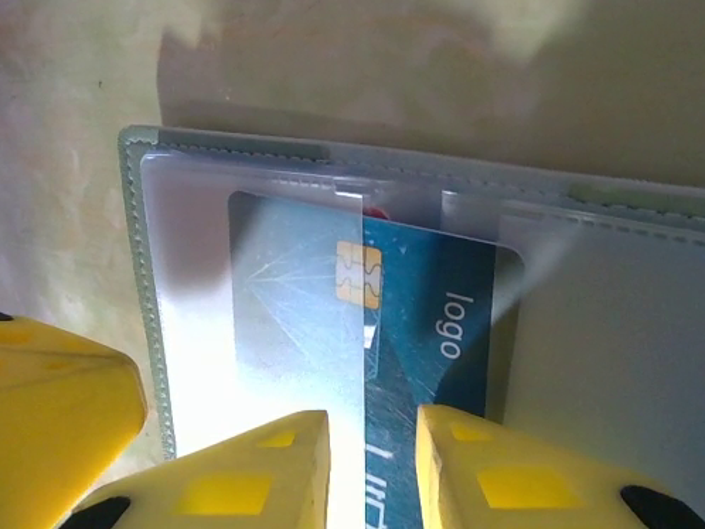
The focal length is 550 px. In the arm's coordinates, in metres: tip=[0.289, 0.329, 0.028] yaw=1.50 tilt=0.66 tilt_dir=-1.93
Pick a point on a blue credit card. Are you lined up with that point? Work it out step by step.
Blue credit card: at (431, 304)
Spot straight below the gripper: (391, 419)
Gap right in the picture ≈ 0.008 m
Gap up in the picture ≈ 0.024 m
Picture right, in the arm's axes = (cos(yaw), sin(yaw)) = (cos(1.50), sin(1.50)) = (0.071, 0.997)
Picture up, in the arm's axes = (-sin(yaw), cos(yaw)) = (-0.997, 0.071)
Move = gap right · picture right + gap up · picture up = 0.008 · (0.071, 0.997) + 0.024 · (-0.997, 0.071) = (-0.023, 0.010) m
Goal = tip + move = (0.289, 0.329) + (-0.023, 0.010) = (0.266, 0.339) m
Length of the move = √((-0.023)² + 0.010²) = 0.025 m
Lined up (within 0.02 m)? 0.025 ≥ 0.02, so no
